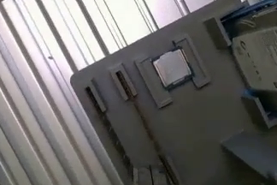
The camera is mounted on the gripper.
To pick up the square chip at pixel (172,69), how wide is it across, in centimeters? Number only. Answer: 3.4
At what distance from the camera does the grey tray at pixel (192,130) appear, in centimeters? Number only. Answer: 37.4
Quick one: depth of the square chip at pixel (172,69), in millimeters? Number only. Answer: 359
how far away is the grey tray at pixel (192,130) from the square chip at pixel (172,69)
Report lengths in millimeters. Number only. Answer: 72
